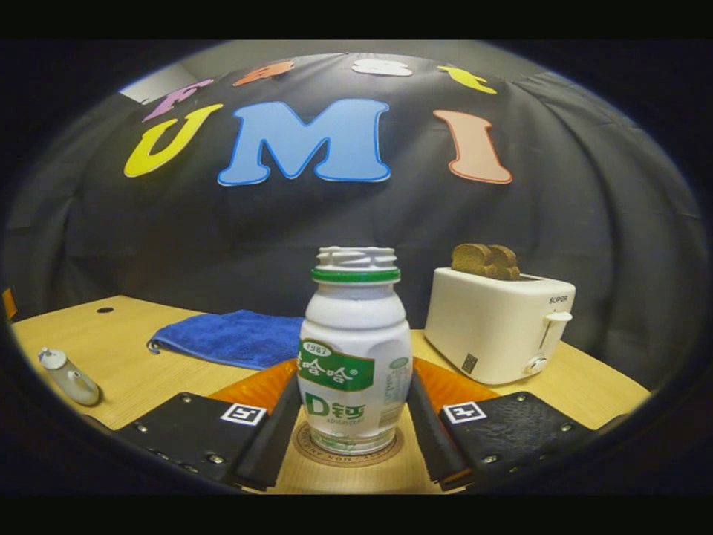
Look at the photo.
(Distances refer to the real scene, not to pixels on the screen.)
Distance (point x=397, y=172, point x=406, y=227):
126 millimetres
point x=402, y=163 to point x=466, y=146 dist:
187 millimetres
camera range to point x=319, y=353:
91 millimetres
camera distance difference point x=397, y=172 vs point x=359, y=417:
304 millimetres
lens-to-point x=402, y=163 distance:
391 millimetres
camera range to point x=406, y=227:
412 millimetres
